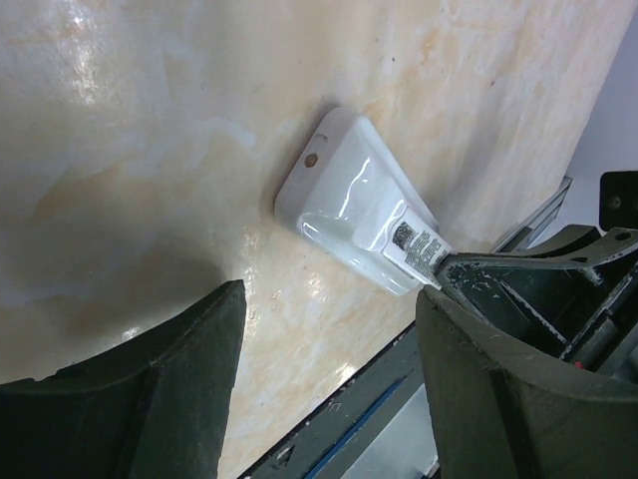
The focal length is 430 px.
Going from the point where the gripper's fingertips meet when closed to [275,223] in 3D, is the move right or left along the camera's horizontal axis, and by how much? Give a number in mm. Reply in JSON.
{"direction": "left", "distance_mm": 19}

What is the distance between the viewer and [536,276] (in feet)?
0.753

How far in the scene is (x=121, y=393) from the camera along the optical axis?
6.4cm

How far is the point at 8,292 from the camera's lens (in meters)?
0.096

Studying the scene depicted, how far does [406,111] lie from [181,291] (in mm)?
128

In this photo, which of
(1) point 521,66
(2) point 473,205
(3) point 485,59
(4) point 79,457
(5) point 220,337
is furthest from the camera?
(2) point 473,205

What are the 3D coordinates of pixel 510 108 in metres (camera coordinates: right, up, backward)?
(0.140, 0.096, -0.310)

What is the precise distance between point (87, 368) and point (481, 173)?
30.6 centimetres

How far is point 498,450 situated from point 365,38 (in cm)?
13.4

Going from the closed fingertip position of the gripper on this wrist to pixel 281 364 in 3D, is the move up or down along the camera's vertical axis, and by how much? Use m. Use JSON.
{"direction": "down", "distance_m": 0.041}

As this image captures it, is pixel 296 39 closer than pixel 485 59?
Yes

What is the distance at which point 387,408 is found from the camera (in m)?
0.374

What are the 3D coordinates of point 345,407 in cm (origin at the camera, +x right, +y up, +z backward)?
(1.9, -11.8, -30.2)

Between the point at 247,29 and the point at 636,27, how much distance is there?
677 millimetres

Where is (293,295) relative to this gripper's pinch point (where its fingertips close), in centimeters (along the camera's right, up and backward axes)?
(-1.4, -0.5, -4.1)

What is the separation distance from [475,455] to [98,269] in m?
0.099

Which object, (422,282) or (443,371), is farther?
(422,282)

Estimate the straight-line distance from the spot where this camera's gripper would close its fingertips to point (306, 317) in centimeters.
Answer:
6.2

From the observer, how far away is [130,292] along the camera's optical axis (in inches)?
4.80

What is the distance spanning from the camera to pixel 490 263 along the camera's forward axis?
0.222 m

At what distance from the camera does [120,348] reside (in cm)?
9.0

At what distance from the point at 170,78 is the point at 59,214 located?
4.1 cm

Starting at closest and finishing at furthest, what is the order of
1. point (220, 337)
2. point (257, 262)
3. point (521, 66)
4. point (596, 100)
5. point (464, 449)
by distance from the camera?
point (464, 449) < point (220, 337) < point (257, 262) < point (521, 66) < point (596, 100)

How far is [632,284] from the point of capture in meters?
0.226

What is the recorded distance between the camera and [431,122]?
221 mm

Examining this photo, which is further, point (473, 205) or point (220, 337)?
point (473, 205)

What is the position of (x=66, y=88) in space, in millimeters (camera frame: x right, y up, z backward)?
(-51, 31, -88)
